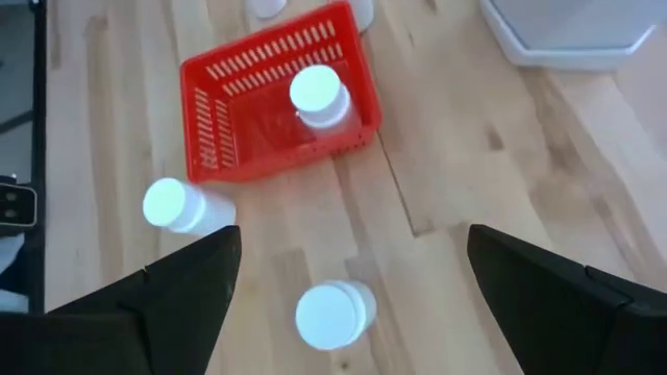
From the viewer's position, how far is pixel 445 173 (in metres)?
0.27

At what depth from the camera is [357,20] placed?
12.17 inches

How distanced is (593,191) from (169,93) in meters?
0.39

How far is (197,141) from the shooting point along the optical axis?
10.84 inches

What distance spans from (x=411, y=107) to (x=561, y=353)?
24.0 cm

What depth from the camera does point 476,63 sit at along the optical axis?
0.28 meters

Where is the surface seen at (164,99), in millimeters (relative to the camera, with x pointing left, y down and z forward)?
(179, -94, 362)

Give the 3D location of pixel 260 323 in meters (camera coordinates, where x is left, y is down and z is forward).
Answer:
(0.058, 0.111, 0.276)

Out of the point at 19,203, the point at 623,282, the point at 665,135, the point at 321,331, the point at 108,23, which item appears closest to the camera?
the point at 623,282

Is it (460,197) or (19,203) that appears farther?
(19,203)

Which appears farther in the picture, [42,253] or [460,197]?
[42,253]

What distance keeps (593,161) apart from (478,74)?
0.353 feet

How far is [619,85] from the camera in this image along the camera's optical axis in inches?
9.82

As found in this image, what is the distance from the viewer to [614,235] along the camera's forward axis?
230 millimetres

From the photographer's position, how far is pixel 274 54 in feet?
0.97

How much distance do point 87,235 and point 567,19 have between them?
44.9 centimetres

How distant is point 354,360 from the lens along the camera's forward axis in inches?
9.86

